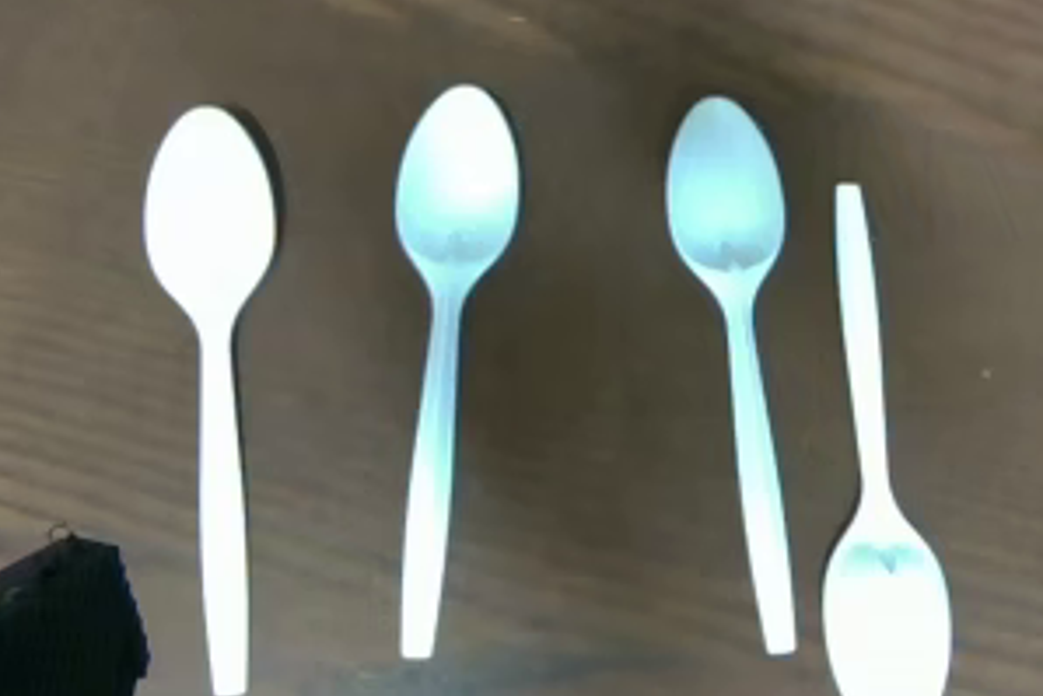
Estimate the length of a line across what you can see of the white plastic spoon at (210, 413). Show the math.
Real size ≈ 16.7 cm
Endpoints: (210, 110), (210, 690)
Apparent size = 690 - 110 = 580 px
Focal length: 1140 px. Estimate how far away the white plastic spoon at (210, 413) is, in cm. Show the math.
Distance from the camera = focal length · real size / apparent size = 1140 · 16.7 / 580 = 32.8 cm
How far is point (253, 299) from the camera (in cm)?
34.1
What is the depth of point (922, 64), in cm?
39.8
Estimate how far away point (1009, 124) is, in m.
0.393
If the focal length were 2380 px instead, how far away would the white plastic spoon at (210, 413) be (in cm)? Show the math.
Distance from the camera = focal length · real size / apparent size = 2380 · 16.7 / 580 = 68.5 cm
